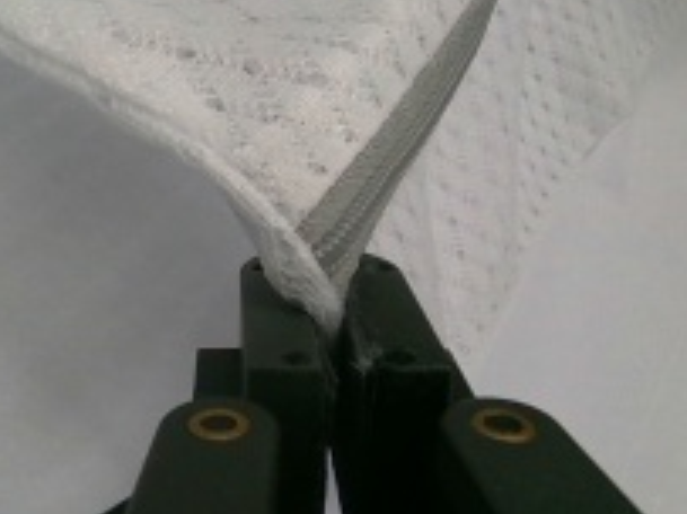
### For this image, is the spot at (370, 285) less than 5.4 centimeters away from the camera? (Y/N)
N.

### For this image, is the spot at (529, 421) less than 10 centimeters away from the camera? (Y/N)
Y.

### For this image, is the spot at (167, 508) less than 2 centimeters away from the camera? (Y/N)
N.

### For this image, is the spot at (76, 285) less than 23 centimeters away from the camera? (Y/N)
Y.

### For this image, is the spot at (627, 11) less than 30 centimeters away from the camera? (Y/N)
Y.

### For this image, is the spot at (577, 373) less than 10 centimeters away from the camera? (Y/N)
N.

